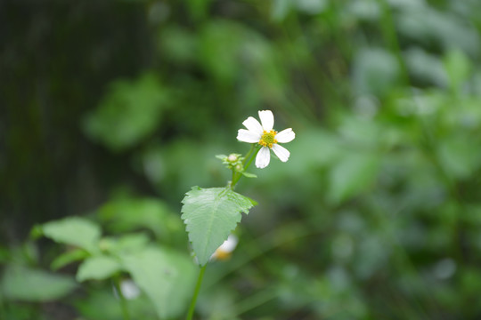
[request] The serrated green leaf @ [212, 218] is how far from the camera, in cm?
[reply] 31.8cm
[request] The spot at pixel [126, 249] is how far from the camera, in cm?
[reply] 42.8cm
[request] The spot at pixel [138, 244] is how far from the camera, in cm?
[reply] 43.1cm
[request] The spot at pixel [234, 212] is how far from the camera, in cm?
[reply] 32.2cm
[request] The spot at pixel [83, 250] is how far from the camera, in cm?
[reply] 40.4cm
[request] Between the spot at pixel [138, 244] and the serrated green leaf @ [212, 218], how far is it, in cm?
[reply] 12.9cm
